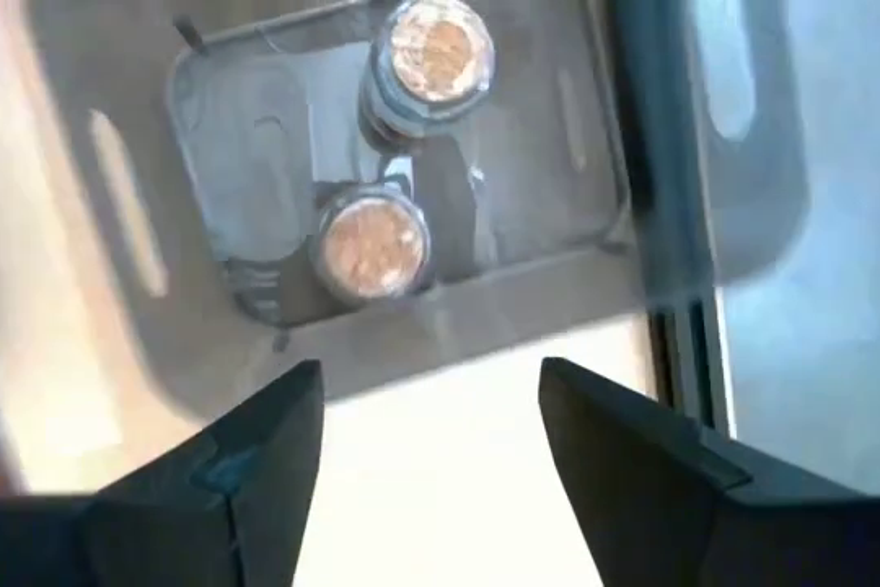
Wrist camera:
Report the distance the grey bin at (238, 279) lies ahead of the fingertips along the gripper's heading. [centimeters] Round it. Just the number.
12
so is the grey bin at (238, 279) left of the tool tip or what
yes
